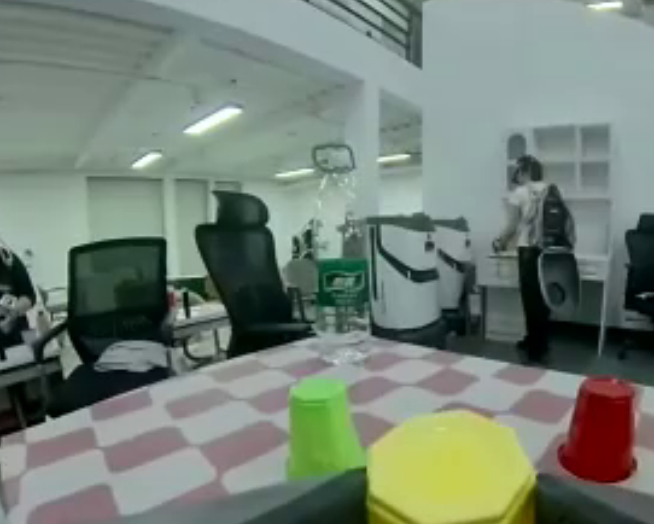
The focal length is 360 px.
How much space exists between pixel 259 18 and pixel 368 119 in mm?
1282

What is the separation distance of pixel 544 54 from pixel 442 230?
6.409ft

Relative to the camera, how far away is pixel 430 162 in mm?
3792

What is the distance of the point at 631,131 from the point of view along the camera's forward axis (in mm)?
2270

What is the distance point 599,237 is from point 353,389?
116.95 inches

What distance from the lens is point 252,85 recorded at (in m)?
4.023

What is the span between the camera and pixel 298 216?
277.93 inches

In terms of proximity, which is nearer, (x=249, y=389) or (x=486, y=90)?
(x=249, y=389)

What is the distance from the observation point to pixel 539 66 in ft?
9.227

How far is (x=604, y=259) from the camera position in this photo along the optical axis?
7.307 feet

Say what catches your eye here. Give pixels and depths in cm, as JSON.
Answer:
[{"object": "green cup", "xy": [317, 423], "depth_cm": 28.3}, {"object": "red cup", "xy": [604, 428], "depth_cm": 21.4}]

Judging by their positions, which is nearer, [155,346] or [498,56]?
[155,346]

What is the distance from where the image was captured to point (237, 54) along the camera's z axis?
10.758 feet

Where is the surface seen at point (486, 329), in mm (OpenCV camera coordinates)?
(1352, 582, 2907)

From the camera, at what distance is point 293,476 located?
0.295 m

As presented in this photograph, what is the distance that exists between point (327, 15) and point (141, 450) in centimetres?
337.8

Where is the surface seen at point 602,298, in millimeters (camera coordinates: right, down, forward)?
(2292, 274, 2484)

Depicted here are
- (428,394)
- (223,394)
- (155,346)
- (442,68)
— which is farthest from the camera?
(442,68)
